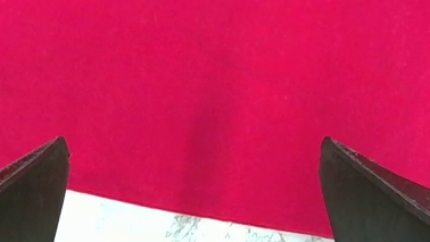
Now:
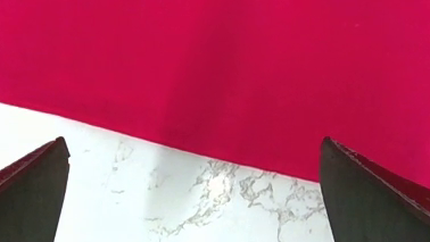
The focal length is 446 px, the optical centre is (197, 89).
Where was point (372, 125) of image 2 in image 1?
[308, 177]
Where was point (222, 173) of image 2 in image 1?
[187, 226]
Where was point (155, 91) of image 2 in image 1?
[128, 161]
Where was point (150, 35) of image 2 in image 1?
[122, 116]
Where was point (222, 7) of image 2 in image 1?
[178, 90]
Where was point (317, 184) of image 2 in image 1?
[267, 230]
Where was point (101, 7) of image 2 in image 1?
[83, 96]
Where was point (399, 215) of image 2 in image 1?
on the gripper
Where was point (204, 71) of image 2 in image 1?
[167, 141]
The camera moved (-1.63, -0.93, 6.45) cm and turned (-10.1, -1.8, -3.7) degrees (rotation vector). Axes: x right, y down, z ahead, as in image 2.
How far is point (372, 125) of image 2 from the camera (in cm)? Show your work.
In image 1: (308, 177)
Lens distortion: small
With the camera's turn undone = (308, 177) rotated by (10.1, 1.8, 3.7) degrees = (317, 105)
Disparity in x = 317 - 372 = -55 px
Pixels from centre = 317 - 197 = 120 px
Depth = (focal length * move right - pixels from centre * move ahead) / disparity = (446 * (-1.63) - 120 * 6.45) / (-55) = (-726.98 - 774) / (-55) = -1500.98 / (-55) = 27.3 cm
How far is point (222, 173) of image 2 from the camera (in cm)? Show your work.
In image 1: (187, 226)
Lens distortion: small
With the camera's turn undone = (187, 226) rotated by (10.1, 1.8, 3.7) degrees = (195, 143)
Disparity in y = 143 - 173 = -30 px
Pixels from centre = 143 - 89 = 54 px
Depth = (focal length * move down - pixels from centre * move ahead) / disparity = (446 * (-0.93) - 54 * 6.45) / (-30) = (-414.78 - 348.3) / (-30) = -763.08 / (-30) = 25.4 cm
